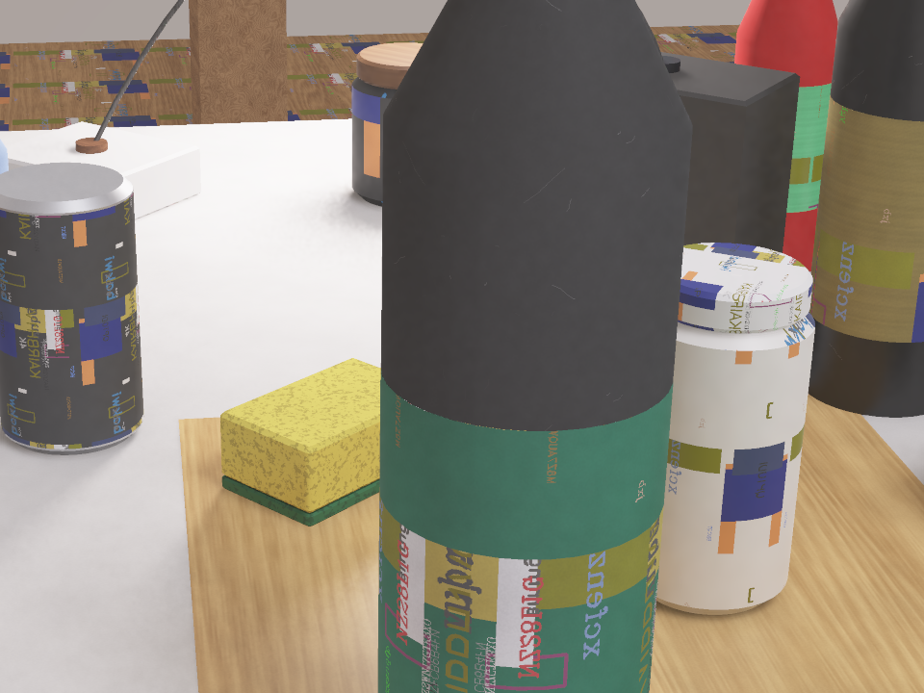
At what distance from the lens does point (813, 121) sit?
103.7cm

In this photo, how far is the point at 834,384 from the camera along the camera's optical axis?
896 millimetres

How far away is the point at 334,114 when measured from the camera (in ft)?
14.741

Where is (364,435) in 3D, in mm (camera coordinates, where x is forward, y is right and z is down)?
(782, -42, 38)

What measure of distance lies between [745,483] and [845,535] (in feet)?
0.367

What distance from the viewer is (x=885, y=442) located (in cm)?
86.5

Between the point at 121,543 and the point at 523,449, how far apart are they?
30.0cm

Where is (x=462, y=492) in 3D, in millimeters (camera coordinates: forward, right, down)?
(517, 0, 42)

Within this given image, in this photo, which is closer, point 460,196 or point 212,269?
point 460,196

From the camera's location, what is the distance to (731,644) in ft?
2.278

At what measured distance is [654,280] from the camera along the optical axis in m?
0.503

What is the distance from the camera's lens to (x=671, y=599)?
710 mm

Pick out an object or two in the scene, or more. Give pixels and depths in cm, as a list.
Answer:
- sponge (307,444): 76.1 cm

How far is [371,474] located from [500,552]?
0.911ft

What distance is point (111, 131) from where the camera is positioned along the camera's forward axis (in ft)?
3.927

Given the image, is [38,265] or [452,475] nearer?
[452,475]

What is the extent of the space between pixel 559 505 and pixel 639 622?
0.059m

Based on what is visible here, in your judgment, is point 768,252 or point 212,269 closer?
point 768,252
